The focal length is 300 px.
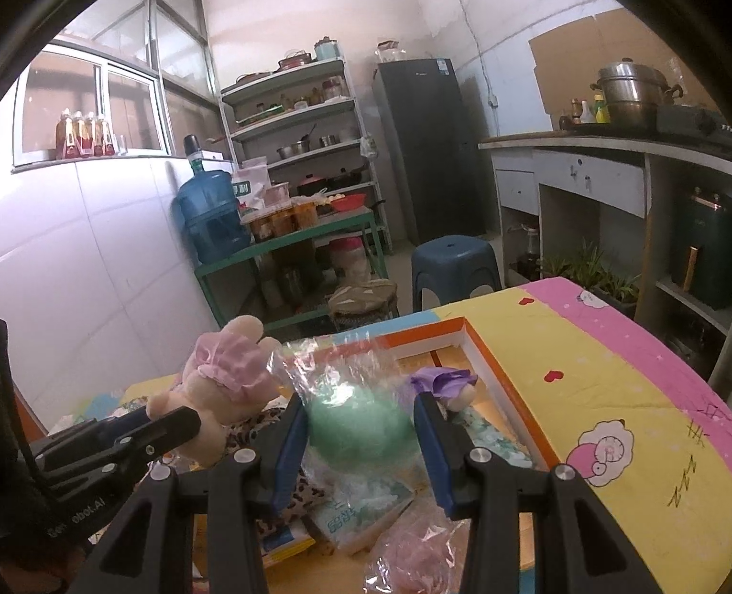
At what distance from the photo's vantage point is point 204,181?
3.478 feet

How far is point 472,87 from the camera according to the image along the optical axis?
1.776 meters

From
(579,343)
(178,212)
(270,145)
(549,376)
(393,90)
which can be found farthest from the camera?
(270,145)

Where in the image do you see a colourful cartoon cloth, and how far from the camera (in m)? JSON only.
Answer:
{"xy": [606, 394], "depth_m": 0.173}

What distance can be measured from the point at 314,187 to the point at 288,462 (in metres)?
2.321

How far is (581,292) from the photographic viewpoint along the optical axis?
0.320 metres

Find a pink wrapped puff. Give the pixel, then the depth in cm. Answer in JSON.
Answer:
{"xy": [415, 552], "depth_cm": 8.6}

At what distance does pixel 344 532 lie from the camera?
0.120 m

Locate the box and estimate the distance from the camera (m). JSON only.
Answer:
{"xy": [501, 394], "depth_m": 0.199}

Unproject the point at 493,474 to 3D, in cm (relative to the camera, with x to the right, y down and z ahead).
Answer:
(3.5, 4.8, 6.4)

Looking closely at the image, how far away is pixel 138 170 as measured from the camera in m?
0.798

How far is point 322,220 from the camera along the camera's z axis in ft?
4.092

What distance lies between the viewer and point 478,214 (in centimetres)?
215.6

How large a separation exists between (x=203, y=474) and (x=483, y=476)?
0.082 m

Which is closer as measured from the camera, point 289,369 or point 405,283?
point 289,369

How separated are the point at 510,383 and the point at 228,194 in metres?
1.268

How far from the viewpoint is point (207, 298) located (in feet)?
3.957

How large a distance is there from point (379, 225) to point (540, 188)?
1.522m

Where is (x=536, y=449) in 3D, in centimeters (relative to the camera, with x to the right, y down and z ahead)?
(10.8, 9.3, 14.3)

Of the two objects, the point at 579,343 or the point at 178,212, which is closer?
the point at 579,343
